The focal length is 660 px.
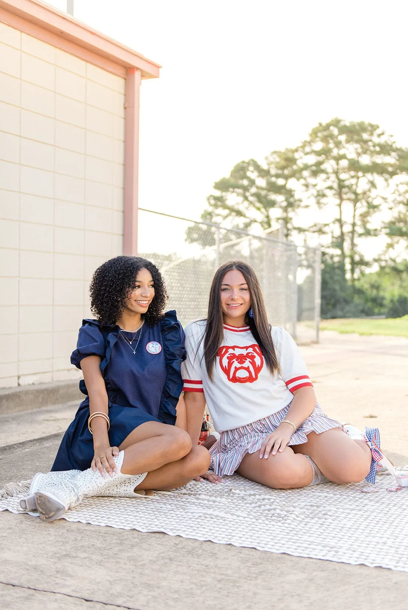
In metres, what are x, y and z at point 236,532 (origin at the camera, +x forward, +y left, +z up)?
(2.62, -0.13, -0.90)

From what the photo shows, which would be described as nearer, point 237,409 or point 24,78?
point 237,409

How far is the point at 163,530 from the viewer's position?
2619 mm

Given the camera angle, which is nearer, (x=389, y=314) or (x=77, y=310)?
(x=77, y=310)

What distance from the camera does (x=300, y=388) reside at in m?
3.42

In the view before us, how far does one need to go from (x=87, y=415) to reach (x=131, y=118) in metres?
4.16

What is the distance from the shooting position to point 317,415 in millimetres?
3452

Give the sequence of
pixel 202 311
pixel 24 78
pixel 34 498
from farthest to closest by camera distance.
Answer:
pixel 202 311
pixel 24 78
pixel 34 498

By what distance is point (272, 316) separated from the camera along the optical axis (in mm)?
11165

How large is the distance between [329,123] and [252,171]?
4.19 metres

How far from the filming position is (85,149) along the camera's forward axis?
20.1ft

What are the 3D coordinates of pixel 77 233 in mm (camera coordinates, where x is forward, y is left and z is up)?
(6062, 1155, 656)

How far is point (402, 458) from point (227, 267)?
1.56 meters

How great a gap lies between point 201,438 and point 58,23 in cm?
386

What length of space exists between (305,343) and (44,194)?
8.39 meters

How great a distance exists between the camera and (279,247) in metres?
12.1

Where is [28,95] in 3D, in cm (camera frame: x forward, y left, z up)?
(553, 147, 175)

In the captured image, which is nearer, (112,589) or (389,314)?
(112,589)

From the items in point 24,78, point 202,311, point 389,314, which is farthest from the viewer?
point 389,314

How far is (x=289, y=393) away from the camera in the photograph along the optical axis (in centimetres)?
348

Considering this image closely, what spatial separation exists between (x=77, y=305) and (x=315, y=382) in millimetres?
2865

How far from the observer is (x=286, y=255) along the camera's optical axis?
12.4 m

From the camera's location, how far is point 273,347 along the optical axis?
11.4 feet
